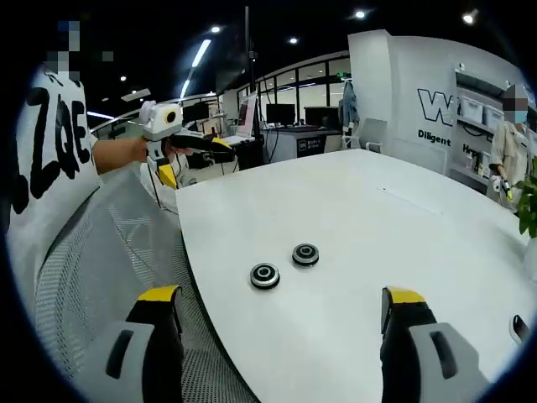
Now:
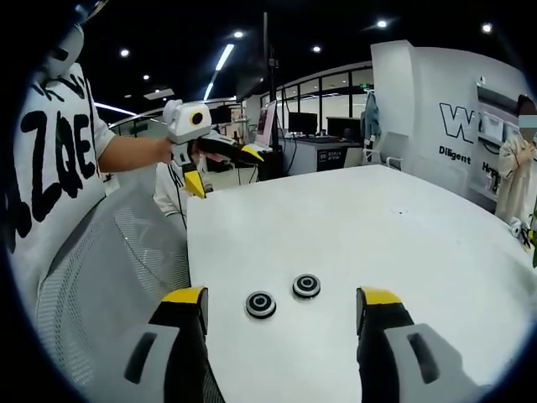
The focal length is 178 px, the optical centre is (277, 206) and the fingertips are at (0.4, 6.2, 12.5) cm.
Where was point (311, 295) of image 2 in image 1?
[311, 262]
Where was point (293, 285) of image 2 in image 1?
[292, 254]
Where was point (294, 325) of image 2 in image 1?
[298, 293]
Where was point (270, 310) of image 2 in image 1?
[274, 280]
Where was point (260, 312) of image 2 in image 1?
[265, 283]
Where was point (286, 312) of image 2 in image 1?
[289, 281]
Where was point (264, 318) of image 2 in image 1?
[269, 288]
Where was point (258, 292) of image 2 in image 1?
[261, 264]
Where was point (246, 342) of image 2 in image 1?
[254, 314]
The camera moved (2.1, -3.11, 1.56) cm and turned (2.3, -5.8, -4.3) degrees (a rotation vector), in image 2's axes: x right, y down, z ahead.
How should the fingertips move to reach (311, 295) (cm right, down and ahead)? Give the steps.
In image 1: (311, 262)
Lens distortion: too large to triangulate
Depth ≈ 23.7 cm
Right of the camera ≈ 5.1 cm
Down from the camera ≈ 13.1 cm
Offset = (right, down, depth) − fingertips = (5.1, 13.1, 23.7) − (0.4, 6.2, 12.5) = (4.7, 6.9, 11.2) cm
Would closing now pinch that exact spot? no
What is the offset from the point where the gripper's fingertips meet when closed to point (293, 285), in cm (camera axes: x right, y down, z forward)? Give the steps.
In image 1: (292, 254)
Lens distortion: too large to triangulate
Depth ≈ 25.5 cm
Right of the camera ≈ 2.4 cm
Down from the camera ≈ 12.2 cm
Offset = (right, down, depth) − fingertips = (2.4, 12.2, 25.5) − (0.4, 6.2, 12.5) = (2.0, 6.0, 13.0) cm
Would closing now pinch that exact spot? no
